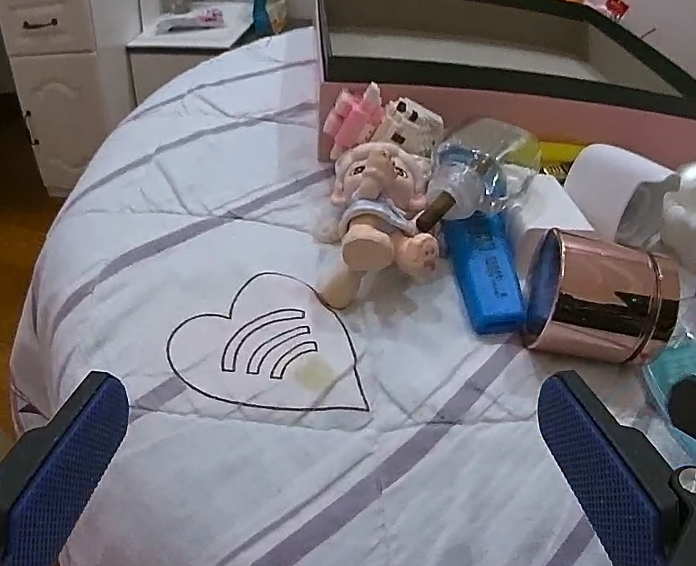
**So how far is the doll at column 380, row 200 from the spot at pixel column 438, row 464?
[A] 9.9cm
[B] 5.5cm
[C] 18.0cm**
[A]

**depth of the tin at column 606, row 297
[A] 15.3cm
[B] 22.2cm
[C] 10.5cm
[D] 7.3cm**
[A]

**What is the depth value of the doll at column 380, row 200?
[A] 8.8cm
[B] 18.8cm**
[B]

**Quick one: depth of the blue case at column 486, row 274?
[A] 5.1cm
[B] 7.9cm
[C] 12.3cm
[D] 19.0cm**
[D]

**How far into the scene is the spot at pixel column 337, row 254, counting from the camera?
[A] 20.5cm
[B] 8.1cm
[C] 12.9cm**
[A]

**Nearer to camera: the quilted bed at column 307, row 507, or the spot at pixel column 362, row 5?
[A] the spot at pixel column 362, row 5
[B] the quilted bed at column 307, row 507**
[B]

